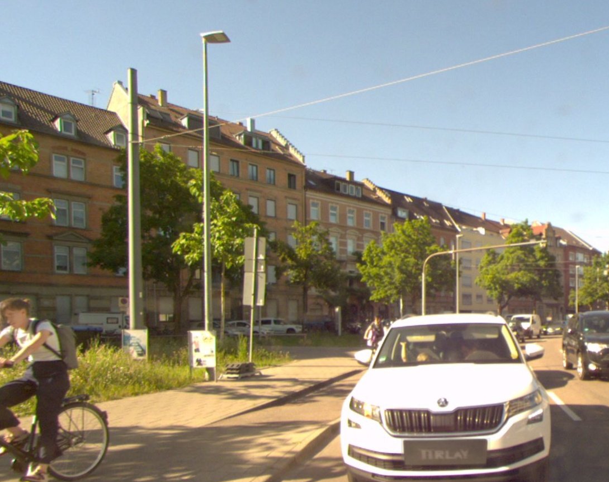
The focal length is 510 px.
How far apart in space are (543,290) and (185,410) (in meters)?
51.6

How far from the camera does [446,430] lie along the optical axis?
359cm

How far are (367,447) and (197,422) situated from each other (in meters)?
5.70

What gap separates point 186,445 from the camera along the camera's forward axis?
7304 millimetres

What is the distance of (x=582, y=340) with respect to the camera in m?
10.7

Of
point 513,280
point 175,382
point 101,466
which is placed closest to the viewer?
point 101,466

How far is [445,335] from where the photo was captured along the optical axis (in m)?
5.41

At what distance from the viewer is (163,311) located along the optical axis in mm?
50714

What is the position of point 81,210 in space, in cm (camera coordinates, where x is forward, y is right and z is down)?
(4866, -1625, -186)

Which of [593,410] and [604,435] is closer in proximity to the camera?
[604,435]

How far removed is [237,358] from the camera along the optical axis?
18910mm

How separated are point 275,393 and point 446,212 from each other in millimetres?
70302

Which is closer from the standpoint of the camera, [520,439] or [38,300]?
[520,439]

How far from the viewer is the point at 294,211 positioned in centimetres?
5965

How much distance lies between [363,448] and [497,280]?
5274cm

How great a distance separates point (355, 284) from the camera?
6356cm

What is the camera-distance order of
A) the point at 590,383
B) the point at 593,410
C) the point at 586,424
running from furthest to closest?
the point at 590,383, the point at 593,410, the point at 586,424

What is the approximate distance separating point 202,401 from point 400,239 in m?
37.5

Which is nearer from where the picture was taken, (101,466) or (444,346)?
(444,346)

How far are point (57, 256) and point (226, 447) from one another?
4367 cm

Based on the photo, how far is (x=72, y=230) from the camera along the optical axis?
47691 mm

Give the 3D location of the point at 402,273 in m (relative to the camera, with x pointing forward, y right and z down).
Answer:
(36.17, 7.03, 2.17)

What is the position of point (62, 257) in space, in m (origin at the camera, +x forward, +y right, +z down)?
(47.50, -17.38, 1.86)
